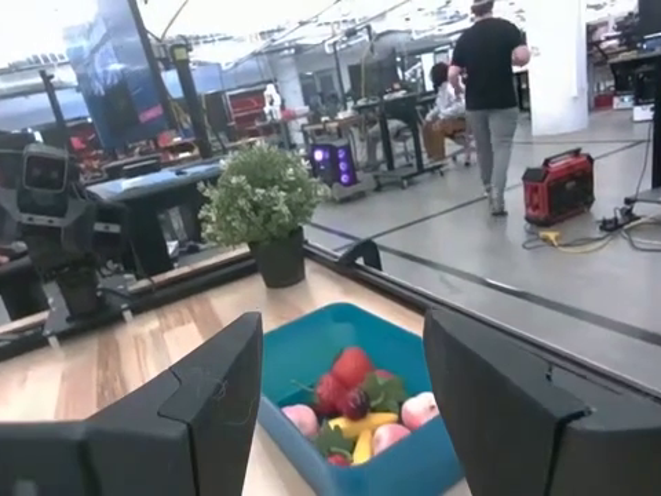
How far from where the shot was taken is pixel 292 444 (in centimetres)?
29.6

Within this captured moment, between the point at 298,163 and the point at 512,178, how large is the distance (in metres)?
3.850

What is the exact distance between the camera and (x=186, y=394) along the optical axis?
6.4 cm

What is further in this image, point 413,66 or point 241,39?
point 413,66

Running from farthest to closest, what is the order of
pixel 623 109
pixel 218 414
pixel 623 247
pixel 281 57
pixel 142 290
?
pixel 623 109, pixel 281 57, pixel 623 247, pixel 142 290, pixel 218 414

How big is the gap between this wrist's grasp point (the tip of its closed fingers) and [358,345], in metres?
0.324

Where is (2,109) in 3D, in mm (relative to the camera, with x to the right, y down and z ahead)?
(-2843, -1199, 3673)

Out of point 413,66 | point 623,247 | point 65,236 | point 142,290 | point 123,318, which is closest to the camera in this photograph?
point 65,236

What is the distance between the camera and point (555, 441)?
65 millimetres

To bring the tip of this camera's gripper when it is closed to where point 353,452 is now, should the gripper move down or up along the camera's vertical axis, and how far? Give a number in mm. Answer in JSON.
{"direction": "down", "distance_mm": 129}

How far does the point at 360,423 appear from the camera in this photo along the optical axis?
341mm

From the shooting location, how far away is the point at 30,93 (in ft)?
12.264

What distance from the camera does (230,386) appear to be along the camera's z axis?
0.247 ft

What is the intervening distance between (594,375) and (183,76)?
1.608 m

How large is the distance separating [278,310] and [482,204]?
11.219 ft

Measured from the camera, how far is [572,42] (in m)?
4.597

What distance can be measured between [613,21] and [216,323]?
559.7cm

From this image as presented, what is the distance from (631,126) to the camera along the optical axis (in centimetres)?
480.4

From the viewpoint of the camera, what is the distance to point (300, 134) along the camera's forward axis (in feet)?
15.278

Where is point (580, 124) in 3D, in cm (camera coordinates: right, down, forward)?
(261.8, -129.7, 485.2)

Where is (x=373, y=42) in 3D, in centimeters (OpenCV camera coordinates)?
(42.5, -206.2, 451.6)

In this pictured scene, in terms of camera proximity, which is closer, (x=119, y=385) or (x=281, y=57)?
(x=119, y=385)

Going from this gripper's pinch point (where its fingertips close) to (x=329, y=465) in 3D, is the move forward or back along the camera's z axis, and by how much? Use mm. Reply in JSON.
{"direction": "forward", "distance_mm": 138}

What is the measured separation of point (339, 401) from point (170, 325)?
34.3 centimetres

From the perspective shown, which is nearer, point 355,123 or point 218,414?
point 218,414

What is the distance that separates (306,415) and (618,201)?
3454 millimetres

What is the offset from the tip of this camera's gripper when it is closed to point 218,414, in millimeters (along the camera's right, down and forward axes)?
(-22, 7, -39)
